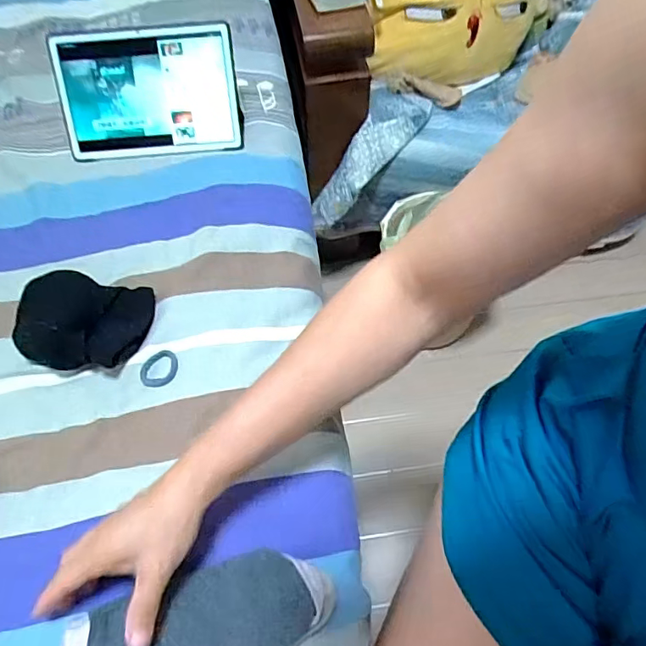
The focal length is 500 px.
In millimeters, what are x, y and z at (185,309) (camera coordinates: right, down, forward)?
(-152, -15, 553)

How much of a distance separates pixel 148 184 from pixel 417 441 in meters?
0.69

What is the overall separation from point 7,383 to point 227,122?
0.44 m

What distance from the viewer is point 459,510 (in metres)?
0.44

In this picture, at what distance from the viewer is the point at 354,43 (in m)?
0.86

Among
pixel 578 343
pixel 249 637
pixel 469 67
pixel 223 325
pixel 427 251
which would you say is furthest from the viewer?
pixel 469 67

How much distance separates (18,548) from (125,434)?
4.90 inches

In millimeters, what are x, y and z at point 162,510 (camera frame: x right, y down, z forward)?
(-110, 129, 344)

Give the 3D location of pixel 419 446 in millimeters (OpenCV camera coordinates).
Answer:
(194, 249, 1012)

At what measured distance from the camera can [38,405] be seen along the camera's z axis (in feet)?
1.67

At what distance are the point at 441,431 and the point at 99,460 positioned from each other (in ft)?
2.33

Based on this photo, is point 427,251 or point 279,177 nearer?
point 427,251

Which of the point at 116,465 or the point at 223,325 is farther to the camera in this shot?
the point at 223,325

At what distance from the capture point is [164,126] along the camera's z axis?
712 millimetres

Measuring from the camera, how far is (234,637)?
37.9 cm

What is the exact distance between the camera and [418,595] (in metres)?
0.44

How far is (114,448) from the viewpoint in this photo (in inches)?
18.78

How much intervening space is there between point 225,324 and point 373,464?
58.1cm

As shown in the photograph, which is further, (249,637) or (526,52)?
(526,52)

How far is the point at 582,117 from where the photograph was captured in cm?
21.2

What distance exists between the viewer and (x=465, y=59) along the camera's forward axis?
1.09 metres

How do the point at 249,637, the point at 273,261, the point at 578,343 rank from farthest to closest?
the point at 273,261 → the point at 578,343 → the point at 249,637

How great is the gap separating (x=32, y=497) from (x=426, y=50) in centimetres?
106.8
